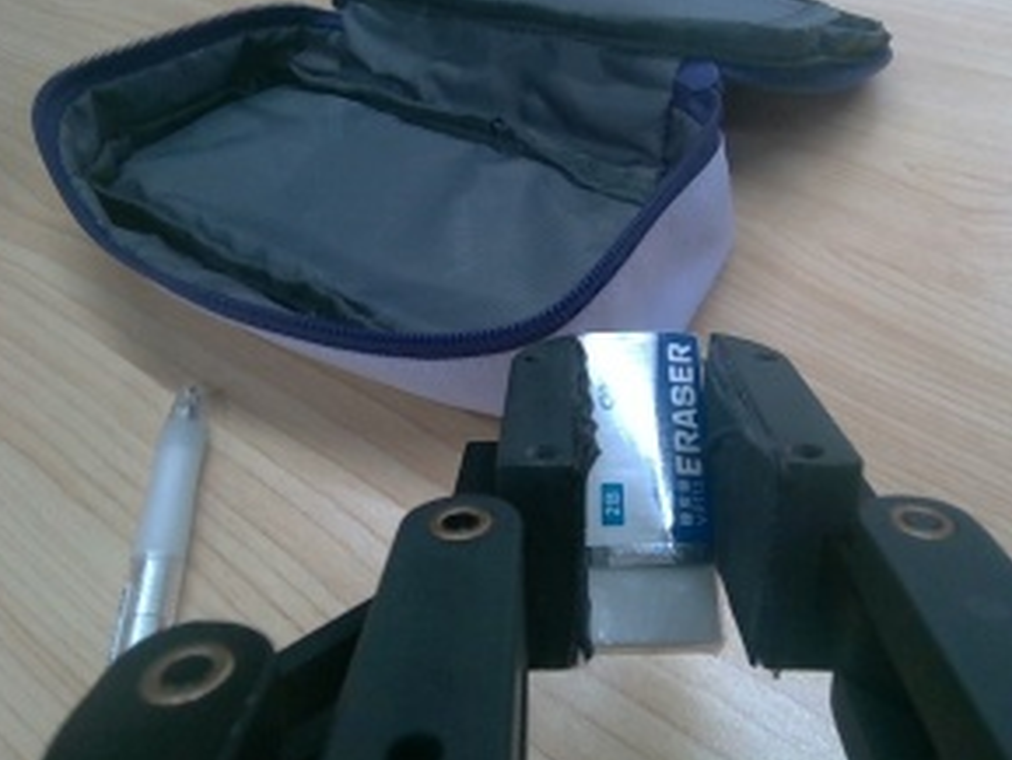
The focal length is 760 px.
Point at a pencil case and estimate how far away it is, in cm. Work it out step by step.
Pixel: (418, 183)
Edges: (38, 100), (729, 216)
Size in the image = √((729 − 38)² + (216 − 100)²) = 701 px
Physical size ≈ 21.5 cm
Depth = focal length × physical size / size in the image = 760 × 21.5 / 701 = 23.3 cm
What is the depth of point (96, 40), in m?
0.366
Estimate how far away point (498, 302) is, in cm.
21.2
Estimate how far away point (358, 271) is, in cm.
22.3
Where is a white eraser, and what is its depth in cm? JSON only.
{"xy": [646, 464], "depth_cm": 9.5}
